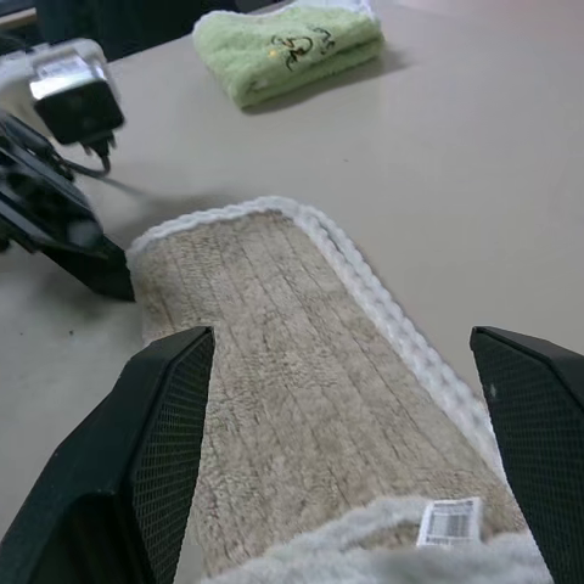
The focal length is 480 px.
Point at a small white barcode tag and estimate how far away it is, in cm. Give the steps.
Location: (449, 520)
Opposite edges: (448, 499), (450, 545)
Span in pixels = sqrt((450 - 448)^2 + (545 - 499)^2) = 46 px
Actual span: about 1.3 cm
Distance = focal length * actual span / span in pixels = 480 * 1.3 / 46 = 13.6 cm
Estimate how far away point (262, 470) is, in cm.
18.0
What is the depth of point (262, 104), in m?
0.416
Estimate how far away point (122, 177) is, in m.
0.360
